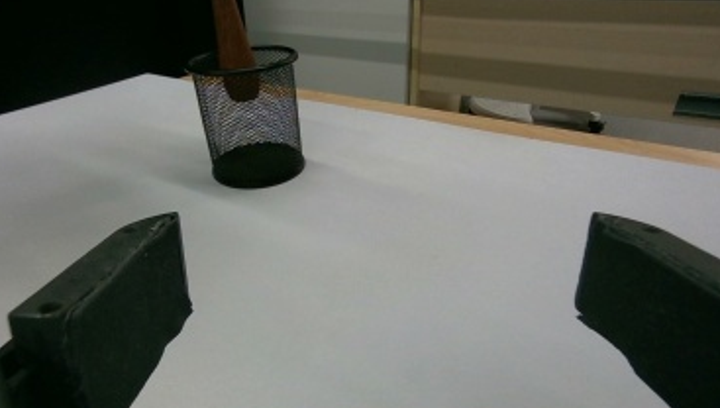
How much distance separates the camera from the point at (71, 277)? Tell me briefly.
Close to 6.2 cm.
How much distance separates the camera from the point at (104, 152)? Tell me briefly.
Close to 42.4 cm.
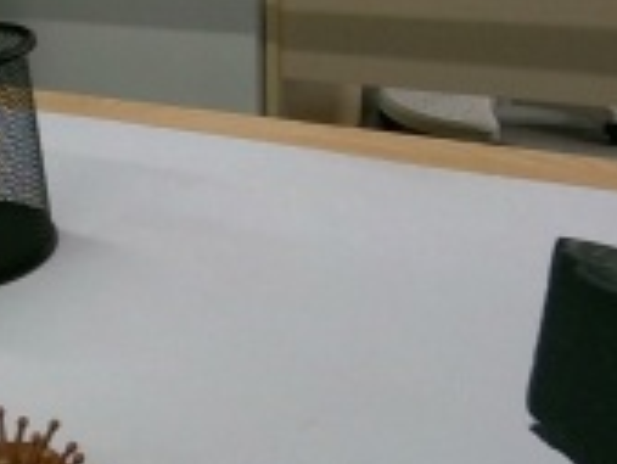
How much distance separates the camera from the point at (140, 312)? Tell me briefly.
Close to 31.4 cm.
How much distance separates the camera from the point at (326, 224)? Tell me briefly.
Close to 38.8 cm.
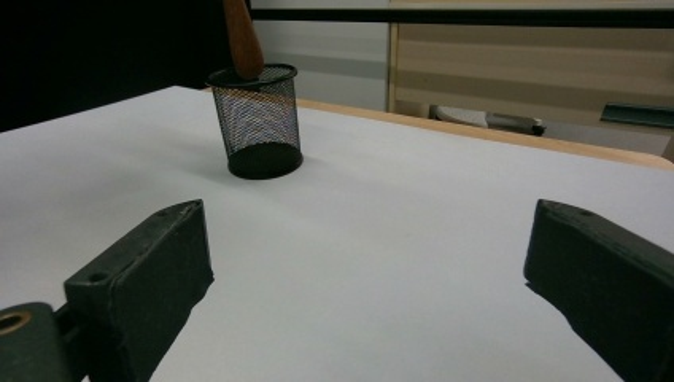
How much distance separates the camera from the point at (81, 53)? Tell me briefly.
Close to 88.7 cm.
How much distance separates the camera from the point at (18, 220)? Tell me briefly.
Close to 30.4 cm.
